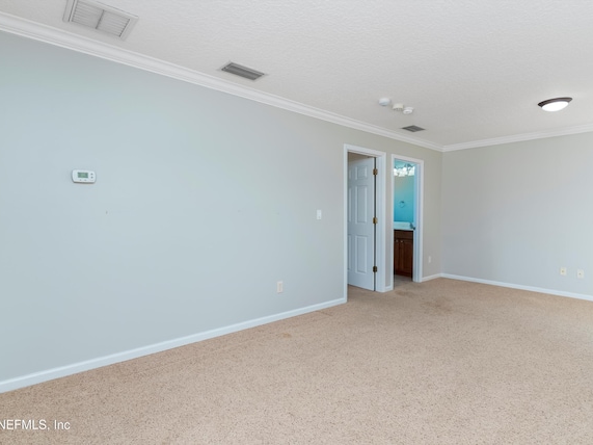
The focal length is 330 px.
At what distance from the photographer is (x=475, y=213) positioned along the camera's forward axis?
5.62 metres

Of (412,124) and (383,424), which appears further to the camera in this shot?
(412,124)

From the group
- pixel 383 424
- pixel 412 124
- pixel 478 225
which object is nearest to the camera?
pixel 383 424

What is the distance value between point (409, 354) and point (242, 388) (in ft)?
4.72

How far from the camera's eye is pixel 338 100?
353 cm

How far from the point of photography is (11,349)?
2.12 m

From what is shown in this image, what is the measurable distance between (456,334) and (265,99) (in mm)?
3026

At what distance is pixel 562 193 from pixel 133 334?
18.6 feet

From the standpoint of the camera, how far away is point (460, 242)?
19.0ft

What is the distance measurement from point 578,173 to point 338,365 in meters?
4.49

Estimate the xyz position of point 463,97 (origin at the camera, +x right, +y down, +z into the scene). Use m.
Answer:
(1.72, -1.29, 3.44)

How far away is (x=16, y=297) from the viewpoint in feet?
7.00

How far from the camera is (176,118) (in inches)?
111

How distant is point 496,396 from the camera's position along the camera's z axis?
7.06ft

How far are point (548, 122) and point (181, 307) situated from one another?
501cm

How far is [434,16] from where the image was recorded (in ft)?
6.74

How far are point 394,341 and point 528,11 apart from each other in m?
2.63

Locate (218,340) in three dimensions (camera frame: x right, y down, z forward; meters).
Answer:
(-0.72, 1.09, 3.01)

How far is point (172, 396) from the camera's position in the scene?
6.88ft

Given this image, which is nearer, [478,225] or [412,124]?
[412,124]

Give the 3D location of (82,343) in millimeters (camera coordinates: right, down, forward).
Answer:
(-1588, 897, 2389)

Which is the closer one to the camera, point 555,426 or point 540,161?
point 555,426

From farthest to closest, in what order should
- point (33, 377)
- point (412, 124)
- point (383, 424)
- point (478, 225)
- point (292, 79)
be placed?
point (478, 225), point (412, 124), point (292, 79), point (33, 377), point (383, 424)
